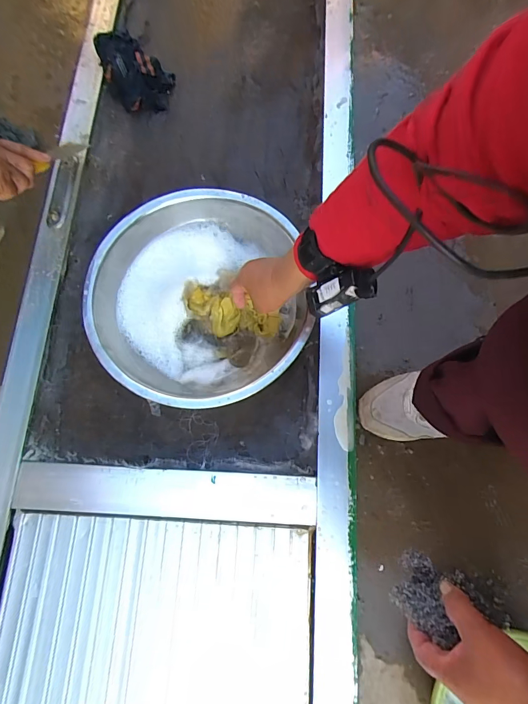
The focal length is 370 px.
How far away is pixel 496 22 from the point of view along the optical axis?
0.79 metres

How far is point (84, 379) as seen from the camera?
0.60 metres

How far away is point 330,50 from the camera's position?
726mm

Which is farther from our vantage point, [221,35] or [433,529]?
[221,35]

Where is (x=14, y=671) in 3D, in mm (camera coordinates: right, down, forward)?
(-333, 427, 495)

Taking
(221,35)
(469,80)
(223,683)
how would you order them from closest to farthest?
1. (469,80)
2. (223,683)
3. (221,35)

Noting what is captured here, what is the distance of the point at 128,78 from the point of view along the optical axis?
692 millimetres

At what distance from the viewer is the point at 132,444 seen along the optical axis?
566 millimetres

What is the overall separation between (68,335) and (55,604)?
388mm

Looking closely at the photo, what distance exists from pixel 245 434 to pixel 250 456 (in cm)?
3.6

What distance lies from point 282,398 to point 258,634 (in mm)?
318

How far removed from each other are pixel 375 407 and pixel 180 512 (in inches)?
12.38

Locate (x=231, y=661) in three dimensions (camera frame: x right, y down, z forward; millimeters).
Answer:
(-43, 407, 487)

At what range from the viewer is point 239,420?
58.4cm

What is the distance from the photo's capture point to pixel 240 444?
22.40 inches

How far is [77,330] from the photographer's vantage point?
613 mm

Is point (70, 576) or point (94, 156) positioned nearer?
point (70, 576)

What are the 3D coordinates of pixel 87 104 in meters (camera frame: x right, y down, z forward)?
(-0.337, -0.473, 0.708)

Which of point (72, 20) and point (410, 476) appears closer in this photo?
point (410, 476)

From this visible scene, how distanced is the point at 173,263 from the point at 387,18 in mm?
724

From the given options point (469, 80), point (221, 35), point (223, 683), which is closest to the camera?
point (469, 80)

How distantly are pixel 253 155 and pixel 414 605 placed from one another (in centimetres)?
70.9

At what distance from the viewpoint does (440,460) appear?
555 millimetres
